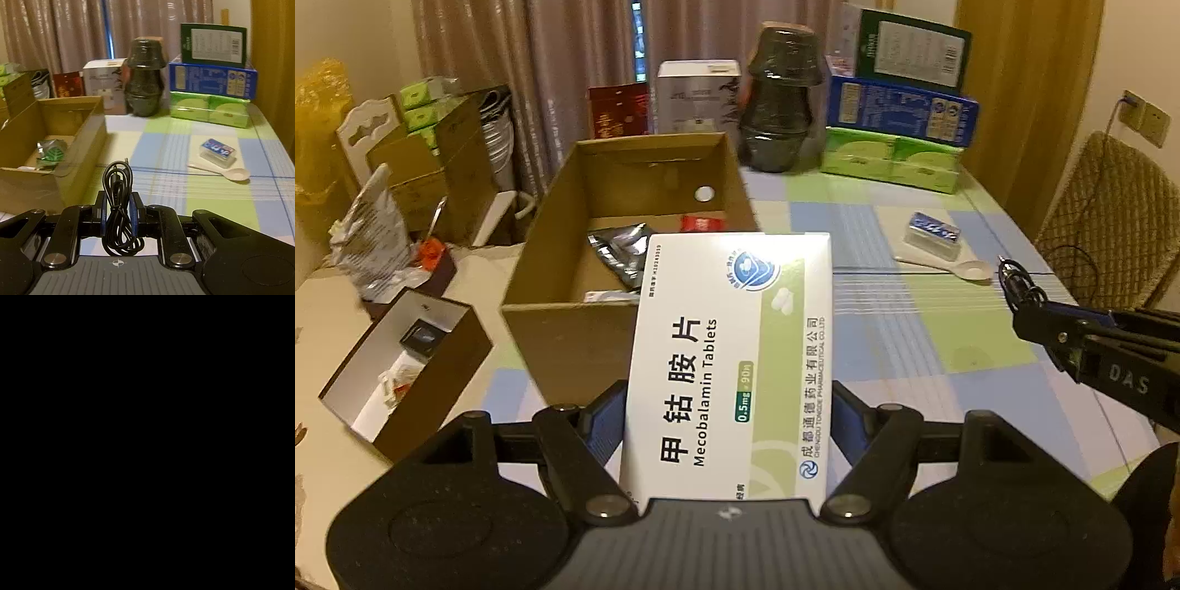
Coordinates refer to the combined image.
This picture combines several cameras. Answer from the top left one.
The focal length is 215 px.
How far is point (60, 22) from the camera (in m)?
1.499
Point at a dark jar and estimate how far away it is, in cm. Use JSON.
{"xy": [143, 79], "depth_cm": 65.7}
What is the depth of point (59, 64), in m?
1.703
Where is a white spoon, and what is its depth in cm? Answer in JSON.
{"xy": [233, 174], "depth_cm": 44.5}
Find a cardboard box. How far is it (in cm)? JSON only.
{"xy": [32, 188], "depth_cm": 33.8}
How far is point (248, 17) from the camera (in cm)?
60.7
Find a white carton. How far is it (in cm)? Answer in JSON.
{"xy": [102, 76], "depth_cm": 69.3}
